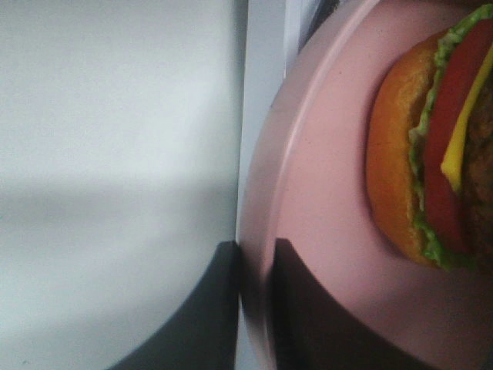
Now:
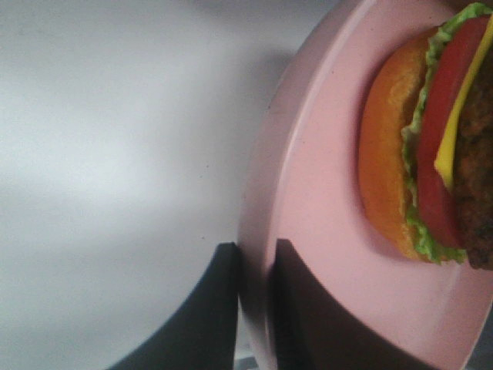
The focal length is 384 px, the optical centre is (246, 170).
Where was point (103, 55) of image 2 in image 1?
out of view
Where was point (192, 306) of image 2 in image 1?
on the gripper
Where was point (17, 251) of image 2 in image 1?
out of view
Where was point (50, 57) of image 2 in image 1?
out of view
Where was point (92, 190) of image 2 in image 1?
out of view
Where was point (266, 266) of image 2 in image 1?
moved
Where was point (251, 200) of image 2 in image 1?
moved
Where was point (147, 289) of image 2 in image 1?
out of view
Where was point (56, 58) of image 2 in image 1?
out of view
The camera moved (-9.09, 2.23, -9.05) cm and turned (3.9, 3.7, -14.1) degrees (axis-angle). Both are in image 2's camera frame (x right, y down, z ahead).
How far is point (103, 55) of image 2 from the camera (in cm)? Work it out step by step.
In image 1: out of view, so can't triangulate
Depth by eye ~ 18.6 cm
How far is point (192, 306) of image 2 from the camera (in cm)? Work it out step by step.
In image 1: it moves with the camera, so can't triangulate
Depth by eye ~ 8.2 cm
